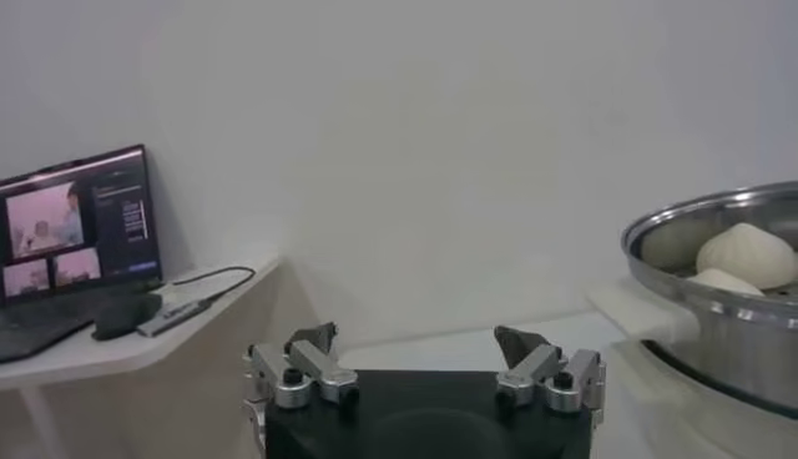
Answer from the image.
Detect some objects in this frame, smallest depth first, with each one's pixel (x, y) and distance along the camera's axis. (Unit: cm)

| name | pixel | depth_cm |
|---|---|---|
| metal steamer pot | [746, 344] | 24.6 |
| white steamed bun | [712, 277] | 31.5 |
| white electric cooker base | [680, 417] | 31.7 |
| white steamed bun | [754, 256] | 37.4 |
| black computer mouse | [121, 318] | 50.2 |
| black laptop | [77, 238] | 77.3 |

